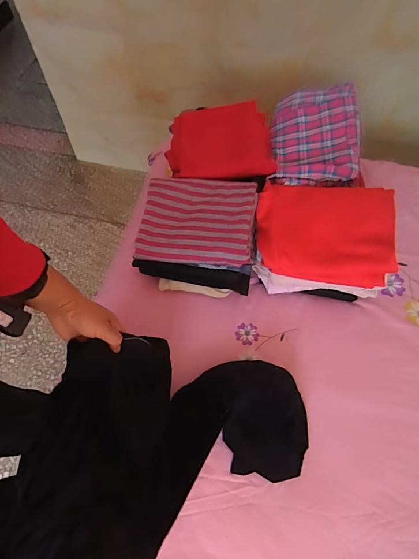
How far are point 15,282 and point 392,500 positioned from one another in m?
0.63

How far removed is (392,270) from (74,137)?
137.0 cm

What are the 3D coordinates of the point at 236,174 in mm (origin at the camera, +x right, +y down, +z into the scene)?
(52, -203, 653)

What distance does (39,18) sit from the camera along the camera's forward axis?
1008mm

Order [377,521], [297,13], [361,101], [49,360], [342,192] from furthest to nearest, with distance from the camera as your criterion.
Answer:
1. [49,360]
2. [361,101]
3. [297,13]
4. [342,192]
5. [377,521]

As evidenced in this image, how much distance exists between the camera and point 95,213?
1437 millimetres

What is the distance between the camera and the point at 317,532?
1.679ft

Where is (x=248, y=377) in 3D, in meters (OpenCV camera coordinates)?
(0.069, 0.174, 0.597)

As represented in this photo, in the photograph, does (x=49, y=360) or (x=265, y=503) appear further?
(x=49, y=360)

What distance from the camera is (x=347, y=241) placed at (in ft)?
1.97

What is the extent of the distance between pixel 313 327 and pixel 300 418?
18.5 cm

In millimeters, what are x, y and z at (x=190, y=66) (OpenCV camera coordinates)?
(-61, -678, 1072)

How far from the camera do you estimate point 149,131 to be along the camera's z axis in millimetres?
1305

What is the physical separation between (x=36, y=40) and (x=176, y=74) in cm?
46.7

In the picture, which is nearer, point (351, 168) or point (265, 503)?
point (265, 503)

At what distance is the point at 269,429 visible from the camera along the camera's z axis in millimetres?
568

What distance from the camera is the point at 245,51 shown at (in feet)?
3.22

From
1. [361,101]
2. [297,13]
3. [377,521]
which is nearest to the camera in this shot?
[377,521]

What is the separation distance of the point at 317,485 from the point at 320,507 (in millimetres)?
29

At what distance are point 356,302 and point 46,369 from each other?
1001mm

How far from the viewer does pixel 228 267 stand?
24.78 inches

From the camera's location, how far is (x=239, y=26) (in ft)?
2.89
